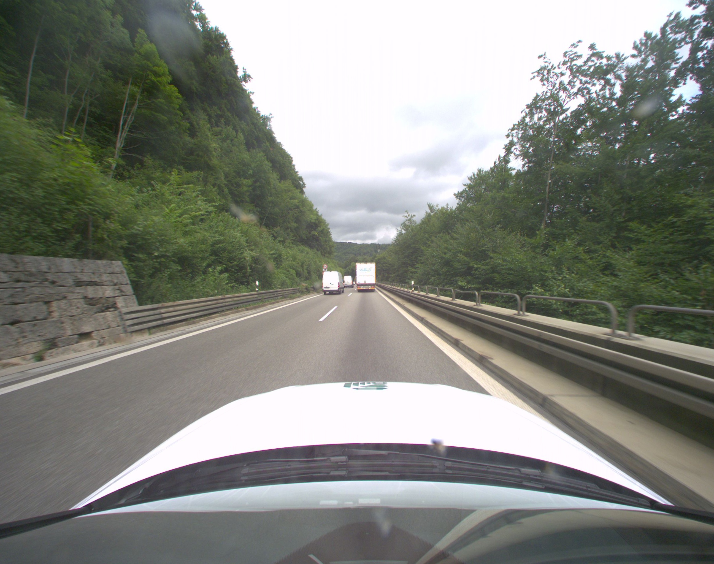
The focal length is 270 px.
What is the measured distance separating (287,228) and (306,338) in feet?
183

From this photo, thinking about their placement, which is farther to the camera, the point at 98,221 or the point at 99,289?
the point at 98,221

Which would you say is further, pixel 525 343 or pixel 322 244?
pixel 322 244

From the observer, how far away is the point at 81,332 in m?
6.11

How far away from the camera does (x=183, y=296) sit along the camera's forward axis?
35.5ft

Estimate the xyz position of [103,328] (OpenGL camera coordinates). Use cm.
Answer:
(-637, -116, -658)

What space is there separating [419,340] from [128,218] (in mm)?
10625

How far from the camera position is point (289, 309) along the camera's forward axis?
15139mm

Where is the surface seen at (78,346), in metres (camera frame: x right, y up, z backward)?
(-6.30, -1.45, -5.94)

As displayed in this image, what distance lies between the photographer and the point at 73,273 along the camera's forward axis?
6.30m

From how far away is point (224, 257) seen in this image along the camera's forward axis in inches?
621

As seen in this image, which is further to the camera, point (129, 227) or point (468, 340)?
point (129, 227)

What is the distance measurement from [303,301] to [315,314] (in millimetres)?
8959

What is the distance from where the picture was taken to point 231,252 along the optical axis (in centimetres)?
1662

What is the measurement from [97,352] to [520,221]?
26.6 meters

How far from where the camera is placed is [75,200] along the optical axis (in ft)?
23.1

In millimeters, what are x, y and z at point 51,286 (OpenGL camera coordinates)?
(-6713, -128, -5769)

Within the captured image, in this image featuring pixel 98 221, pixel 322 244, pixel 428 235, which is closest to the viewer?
pixel 98 221

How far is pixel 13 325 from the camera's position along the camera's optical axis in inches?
197

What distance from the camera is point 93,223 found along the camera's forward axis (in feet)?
23.6

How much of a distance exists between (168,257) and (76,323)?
4790 mm

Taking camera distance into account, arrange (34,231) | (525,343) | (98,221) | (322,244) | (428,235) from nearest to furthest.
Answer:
(525,343) < (34,231) < (98,221) < (428,235) < (322,244)

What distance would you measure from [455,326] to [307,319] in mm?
5806
